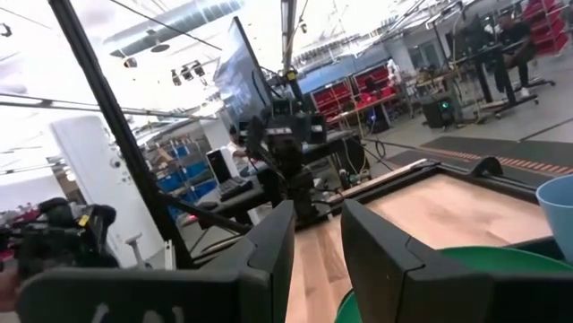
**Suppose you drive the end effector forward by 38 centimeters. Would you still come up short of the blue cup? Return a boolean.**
false

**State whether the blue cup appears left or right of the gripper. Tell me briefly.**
Hmm, right.

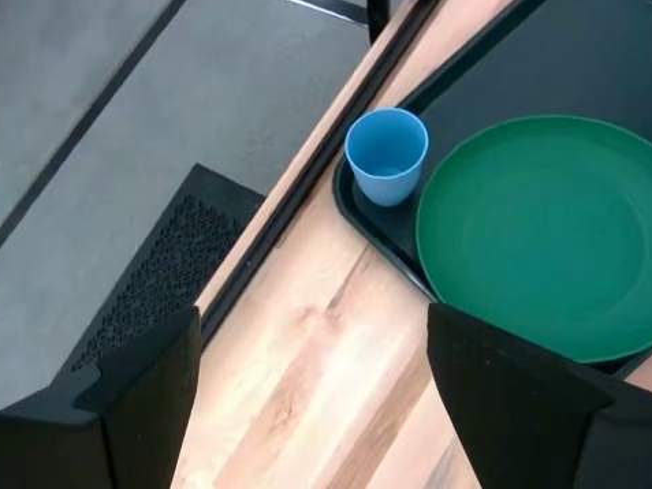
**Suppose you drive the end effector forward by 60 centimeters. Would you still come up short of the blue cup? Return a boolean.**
false

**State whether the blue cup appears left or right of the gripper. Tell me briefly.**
Hmm, right.

